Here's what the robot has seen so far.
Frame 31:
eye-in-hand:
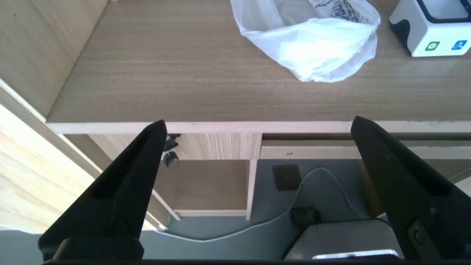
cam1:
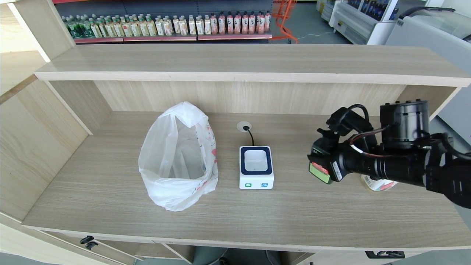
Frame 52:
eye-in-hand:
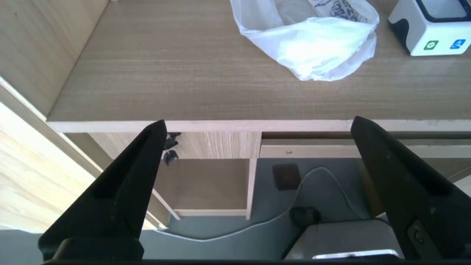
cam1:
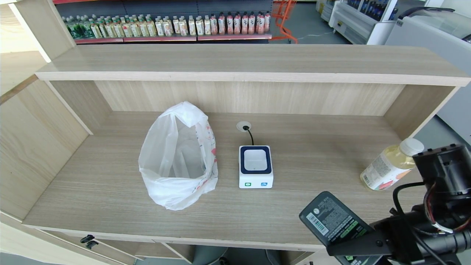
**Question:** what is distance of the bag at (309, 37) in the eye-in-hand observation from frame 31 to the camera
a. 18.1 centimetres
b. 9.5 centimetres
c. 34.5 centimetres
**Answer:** c. 34.5 centimetres

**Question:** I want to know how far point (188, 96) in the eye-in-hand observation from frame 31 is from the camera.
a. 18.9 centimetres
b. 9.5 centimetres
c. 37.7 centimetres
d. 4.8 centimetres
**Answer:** c. 37.7 centimetres

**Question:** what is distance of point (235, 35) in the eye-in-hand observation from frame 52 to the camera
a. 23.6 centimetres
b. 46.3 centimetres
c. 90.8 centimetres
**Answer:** b. 46.3 centimetres

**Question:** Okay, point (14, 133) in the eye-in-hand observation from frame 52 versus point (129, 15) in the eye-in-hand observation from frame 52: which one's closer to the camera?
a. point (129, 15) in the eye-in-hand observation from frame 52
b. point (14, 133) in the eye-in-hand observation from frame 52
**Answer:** b. point (14, 133) in the eye-in-hand observation from frame 52

